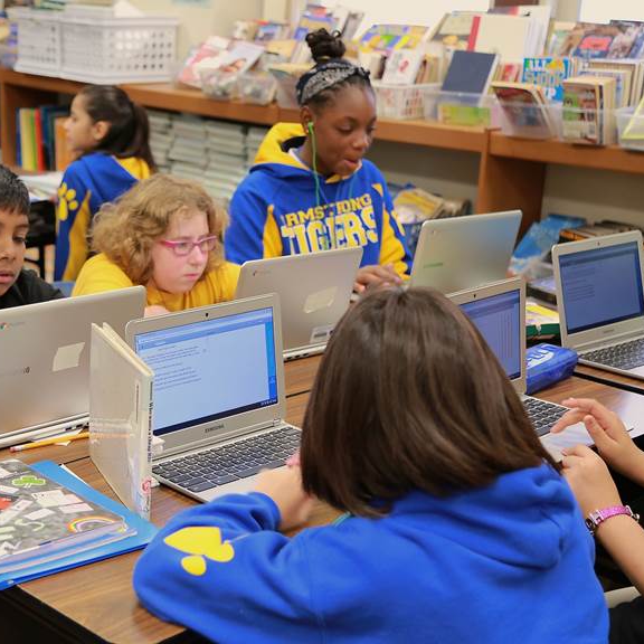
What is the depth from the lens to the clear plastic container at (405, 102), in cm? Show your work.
Edges: (373, 86), (438, 89)
Physical span across the line of sight ~ 22.5 cm
Span in pixels = sqrt((438 - 373)**2 + (89 - 86)**2) = 65 px
Focal length ~ 1080 px
Depth = focal length * physical span / span in pixels = 1080 * 22.5 / 65 = 373.8 cm
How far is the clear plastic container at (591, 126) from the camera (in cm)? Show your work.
Edges: (561, 125), (615, 125)
Physical span across the line of sight ~ 15.8 cm
Span in pixels = 615 - 561 = 54 px
Depth = focal length * physical span / span in pixels = 1080 * 15.8 / 54 = 316.0 cm
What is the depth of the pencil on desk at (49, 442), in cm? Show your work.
Edges: (11, 451), (90, 434)
Physical span across the line of sight ~ 13.8 cm
Span in pixels = sqrt((90 - 11)**2 + (451 - 434)**2) = 81 px
Depth = focal length * physical span / span in pixels = 1080 * 13.8 / 81 = 184.0 cm
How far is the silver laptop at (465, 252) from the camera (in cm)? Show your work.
Edges: (413, 260), (514, 248)
Physical span across the line of sight ~ 24.7 cm
Span in pixels = sqrt((514 - 413)**2 + (260 - 248)**2) = 102 px
Depth = focal length * physical span / span in pixels = 1080 * 24.7 / 102 = 261.5 cm
